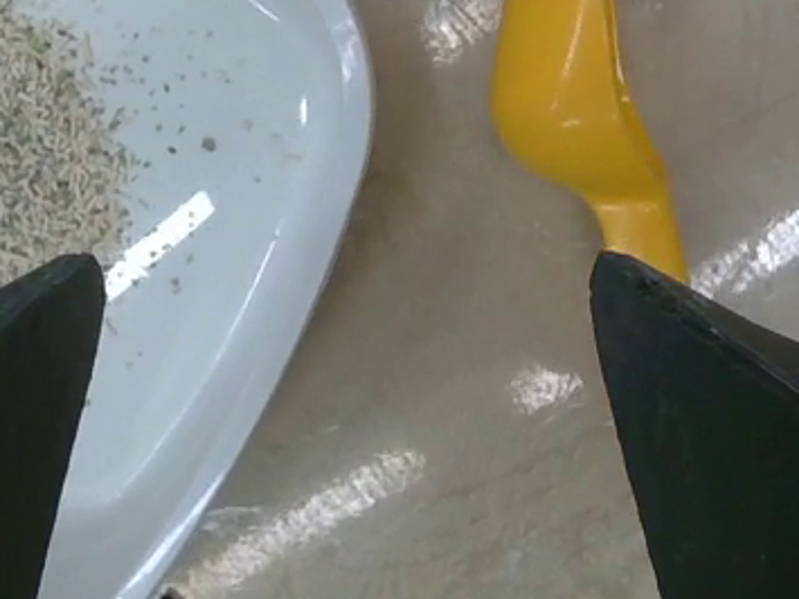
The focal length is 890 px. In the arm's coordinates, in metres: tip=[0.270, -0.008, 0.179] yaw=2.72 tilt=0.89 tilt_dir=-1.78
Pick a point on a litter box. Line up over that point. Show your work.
Litter box: pixel (246, 97)
Spot straight below the gripper: (465, 215)
Gap right in the picture: about -0.078 m
Gap up in the picture: about 0.042 m
Picture right, in the arm's axes = (cos(yaw), sin(yaw)) = (cos(2.72), sin(2.72)) = (-0.912, 0.409)
Picture up, in the arm's axes = (-sin(yaw), cos(yaw)) = (-0.409, -0.912)
Move = gap right * picture right + gap up * picture up = -0.078 * (-0.912, 0.409) + 0.042 * (-0.409, -0.912) = (0.054, -0.070) m
New position = tip + move = (0.270, -0.008) + (0.054, -0.070) = (0.324, -0.078) m
Length of the move = sqrt(0.054^2 + (-0.070)^2) = 0.088 m
Lined up already (within 0.02 m)? 0.088 >= 0.02, so no
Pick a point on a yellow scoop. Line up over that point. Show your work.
Yellow scoop: pixel (566, 115)
Spot straight below the gripper: (465, 215)
Gap right in the picture: about 0.035 m
Gap up in the picture: about 0.032 m
Picture right, in the arm's axes = (cos(yaw), sin(yaw)) = (cos(2.72), sin(2.72)) = (-0.912, 0.409)
Picture up, in the arm's axes = (-sin(yaw), cos(yaw)) = (-0.409, -0.912)
Move = gap right * picture right + gap up * picture up = 0.035 * (-0.912, 0.409) + 0.032 * (-0.409, -0.912) = (-0.045, -0.015) m
New position = tip + move = (0.270, -0.008) + (-0.045, -0.015) = (0.225, -0.023) m
Length of the move = sqrt((-0.045)^2 + (-0.015)^2) = 0.047 m
Lined up already (within 0.02 m)? 0.047 >= 0.02, so no
